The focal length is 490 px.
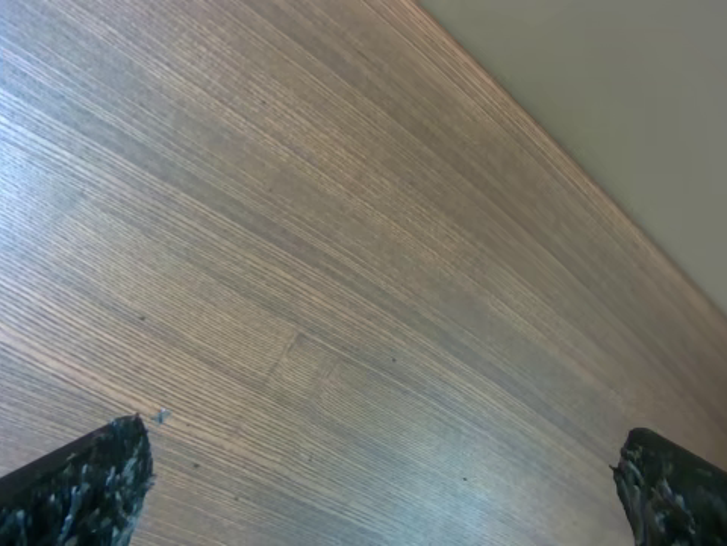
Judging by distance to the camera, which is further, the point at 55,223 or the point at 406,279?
the point at 406,279

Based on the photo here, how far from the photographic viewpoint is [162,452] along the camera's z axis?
1.071ft

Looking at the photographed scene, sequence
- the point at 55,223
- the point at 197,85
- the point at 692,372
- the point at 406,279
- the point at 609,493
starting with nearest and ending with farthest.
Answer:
the point at 55,223 → the point at 197,85 → the point at 406,279 → the point at 609,493 → the point at 692,372

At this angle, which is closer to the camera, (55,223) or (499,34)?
(55,223)

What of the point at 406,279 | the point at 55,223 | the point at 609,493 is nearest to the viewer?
the point at 55,223

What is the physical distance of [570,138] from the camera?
0.461m

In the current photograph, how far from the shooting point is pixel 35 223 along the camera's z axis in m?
0.305

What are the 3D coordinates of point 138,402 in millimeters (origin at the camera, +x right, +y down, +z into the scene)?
(-144, 83, 322)

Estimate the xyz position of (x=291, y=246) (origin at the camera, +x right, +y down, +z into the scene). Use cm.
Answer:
(-5.2, -1.9, 36.5)

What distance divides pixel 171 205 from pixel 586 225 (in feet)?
1.259

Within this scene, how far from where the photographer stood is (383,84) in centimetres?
40.0

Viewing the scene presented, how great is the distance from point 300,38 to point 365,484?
34.5 centimetres

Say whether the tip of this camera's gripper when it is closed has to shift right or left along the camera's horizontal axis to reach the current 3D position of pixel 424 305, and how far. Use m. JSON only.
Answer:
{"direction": "right", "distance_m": 0.047}

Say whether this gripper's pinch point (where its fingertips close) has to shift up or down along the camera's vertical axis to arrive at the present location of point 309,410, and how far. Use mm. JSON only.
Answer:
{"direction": "down", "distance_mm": 67}

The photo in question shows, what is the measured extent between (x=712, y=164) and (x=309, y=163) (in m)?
0.338

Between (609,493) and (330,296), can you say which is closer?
(330,296)

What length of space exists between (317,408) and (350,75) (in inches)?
10.20

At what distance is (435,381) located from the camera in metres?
0.408

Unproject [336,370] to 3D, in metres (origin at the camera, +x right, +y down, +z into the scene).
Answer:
(-0.020, 0.074, 0.375)

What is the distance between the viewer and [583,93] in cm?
40.9

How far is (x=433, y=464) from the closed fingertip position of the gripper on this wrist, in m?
0.338

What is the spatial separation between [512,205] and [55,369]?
374 millimetres

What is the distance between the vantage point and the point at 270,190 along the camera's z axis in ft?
1.184

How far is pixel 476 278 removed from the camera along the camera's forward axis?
42.8 centimetres

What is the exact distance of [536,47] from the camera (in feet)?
1.294

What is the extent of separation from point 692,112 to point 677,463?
1.282 feet

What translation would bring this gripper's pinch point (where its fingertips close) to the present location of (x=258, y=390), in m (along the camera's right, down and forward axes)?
(-0.079, 0.049, 0.257)
